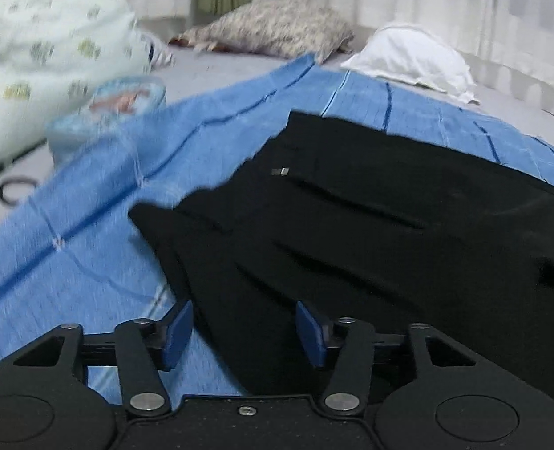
depth from camera for the point at (155, 125)
I'd say 34.3 cm.
How far into the scene is the point at (339, 10), counting from the camera?
Depth: 138.1 cm.
How far would I have to move to get from the point at (297, 220) to the point at (166, 119) in a straight line?
About 22.6 cm, straight-line.
how far away is the point at (232, 317) from the camera in this shot
Approximately 17.0 cm.
